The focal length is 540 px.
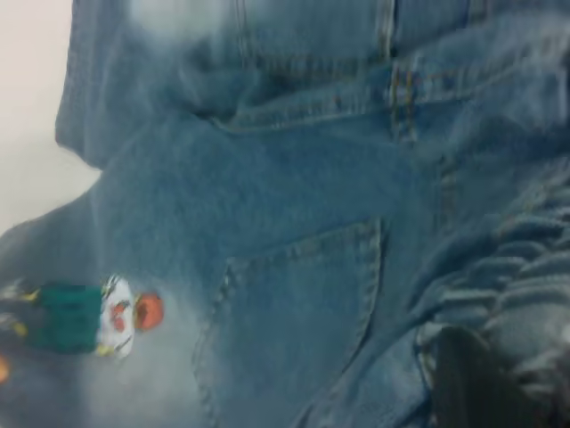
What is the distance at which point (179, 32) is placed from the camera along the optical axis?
35.9 centimetres

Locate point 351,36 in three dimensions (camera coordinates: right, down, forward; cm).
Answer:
(3.5, -9.1, 27.2)

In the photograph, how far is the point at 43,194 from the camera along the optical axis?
547 millimetres

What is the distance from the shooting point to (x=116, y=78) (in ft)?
1.34

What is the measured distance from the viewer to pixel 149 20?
1.259 feet

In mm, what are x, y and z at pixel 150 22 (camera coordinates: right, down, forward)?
(-90, -138, 382)

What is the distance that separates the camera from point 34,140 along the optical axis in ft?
1.86

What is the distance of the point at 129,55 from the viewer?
0.40 m

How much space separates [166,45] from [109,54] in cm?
7.3

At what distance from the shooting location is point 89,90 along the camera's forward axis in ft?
1.47

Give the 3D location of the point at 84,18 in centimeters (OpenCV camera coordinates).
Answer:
(-16.3, -16.7, 45.5)

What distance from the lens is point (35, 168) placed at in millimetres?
563

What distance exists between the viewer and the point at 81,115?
46.3 centimetres
